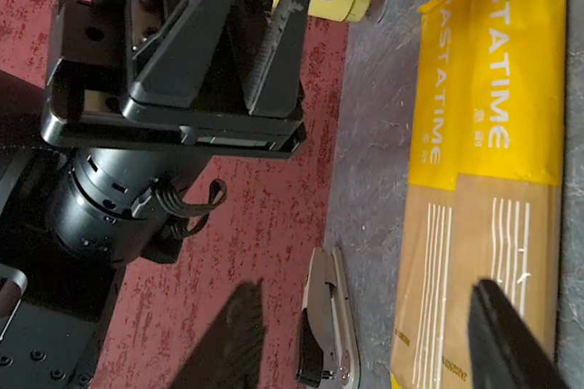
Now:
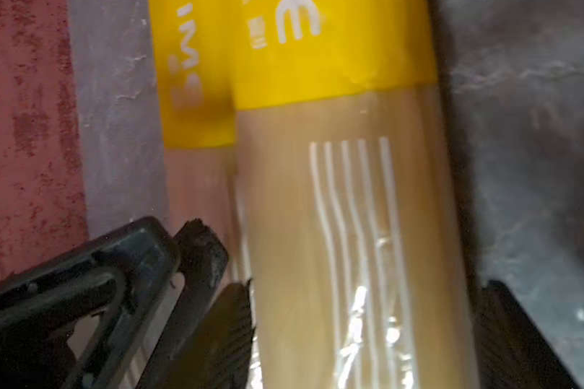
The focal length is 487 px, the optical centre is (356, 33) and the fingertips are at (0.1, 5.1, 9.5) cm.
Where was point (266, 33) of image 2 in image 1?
[482, 140]
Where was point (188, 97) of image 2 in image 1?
[431, 158]
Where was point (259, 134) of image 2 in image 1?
[468, 187]
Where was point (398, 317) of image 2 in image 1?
[519, 287]
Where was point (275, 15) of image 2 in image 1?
[489, 133]
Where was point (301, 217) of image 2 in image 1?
[483, 230]
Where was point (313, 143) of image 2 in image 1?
[495, 197]
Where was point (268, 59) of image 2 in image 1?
[480, 152]
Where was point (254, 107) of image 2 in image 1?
[468, 173]
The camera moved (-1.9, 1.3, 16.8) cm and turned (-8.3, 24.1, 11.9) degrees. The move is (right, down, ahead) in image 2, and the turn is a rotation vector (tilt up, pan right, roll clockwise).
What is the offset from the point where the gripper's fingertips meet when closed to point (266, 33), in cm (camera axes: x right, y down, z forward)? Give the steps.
Same point in image 1: (482, 140)
Lens distortion: small, but non-square pixels can throw off triangulation
Depth ≈ 13.9 cm
Right of the camera = (x - centre x) * depth / focal length = (266 - 356) * 13.9 / 487 = -2.6 cm
Down from the camera = (y - centre y) * depth / focal length = (33 - 33) * 13.9 / 487 = 0.0 cm
Offset = (right, down, depth) - fingertips = (-2.6, 0.0, 13.9) - (0.1, 5.1, 9.5) = (-2.7, -5.1, 4.4) cm
Between the fingers? no
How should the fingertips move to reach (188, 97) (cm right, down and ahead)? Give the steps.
Same point in image 1: (431, 158)
Lens distortion: small
With the camera's turn undone = (431, 158) rotated by (8.3, -24.1, -11.9) degrees = (241, 89)
Disparity in x = 241 - 188 = 53 px
Pixels from centre = 241 - 356 = -115 px
Depth = (focal length * move right - pixels from centre * move ahead) / disparity = (487 * (-1.9) - (-115) * 16.8) / 53 = (-925.3 - (-1932)) / 53 = 1006.7 / 53 = 19.0 cm
Right of the camera ≈ -6.6 cm
Down from the camera ≈ 2.3 cm
Offset = (right, down, depth) - fingertips = (-6.6, 2.3, 19.0) - (0.1, 5.1, 9.5) = (-6.7, -2.8, 9.5) cm
Between the fingers? no
